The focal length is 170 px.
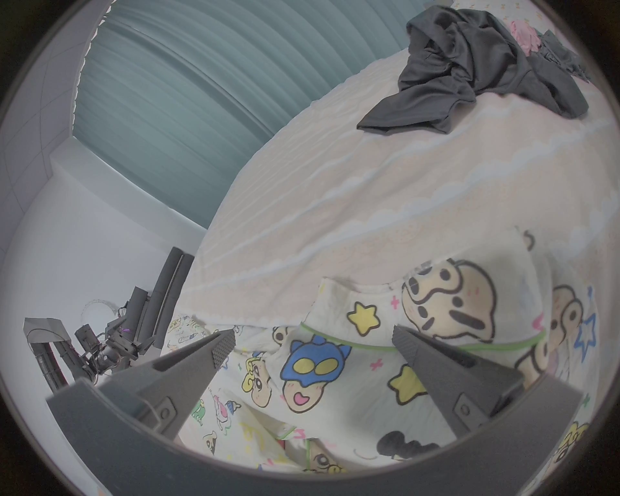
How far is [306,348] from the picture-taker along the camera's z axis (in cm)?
10.6

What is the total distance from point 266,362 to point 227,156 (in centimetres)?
173.7

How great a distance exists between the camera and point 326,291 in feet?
0.42

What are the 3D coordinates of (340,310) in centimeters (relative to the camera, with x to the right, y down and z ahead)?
(2.2, 4.5, 11.6)

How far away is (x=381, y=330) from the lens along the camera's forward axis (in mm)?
95

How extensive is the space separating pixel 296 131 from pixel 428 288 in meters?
0.69

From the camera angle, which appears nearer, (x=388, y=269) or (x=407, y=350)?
(x=407, y=350)

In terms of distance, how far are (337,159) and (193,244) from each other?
235.2 cm

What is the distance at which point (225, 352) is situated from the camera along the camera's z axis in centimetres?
7.8

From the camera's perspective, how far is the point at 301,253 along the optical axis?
18.9cm

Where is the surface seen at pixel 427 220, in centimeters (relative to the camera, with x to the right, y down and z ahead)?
(8.6, -2.1, 10.6)

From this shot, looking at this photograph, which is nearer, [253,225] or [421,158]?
[421,158]

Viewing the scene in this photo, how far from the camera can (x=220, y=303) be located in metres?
0.28

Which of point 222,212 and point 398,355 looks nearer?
point 398,355

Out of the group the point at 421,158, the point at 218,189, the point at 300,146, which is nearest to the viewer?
the point at 421,158

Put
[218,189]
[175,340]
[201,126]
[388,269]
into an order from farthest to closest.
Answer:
[218,189] > [201,126] > [175,340] > [388,269]

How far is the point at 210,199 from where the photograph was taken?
1.77 meters

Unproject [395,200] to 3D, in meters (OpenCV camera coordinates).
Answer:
(0.075, -0.042, 0.133)

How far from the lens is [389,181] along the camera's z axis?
14.8 cm

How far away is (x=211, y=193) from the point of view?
5.614ft

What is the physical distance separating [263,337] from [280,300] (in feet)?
0.14

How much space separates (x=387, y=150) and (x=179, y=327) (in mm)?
474

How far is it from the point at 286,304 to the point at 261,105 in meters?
1.46
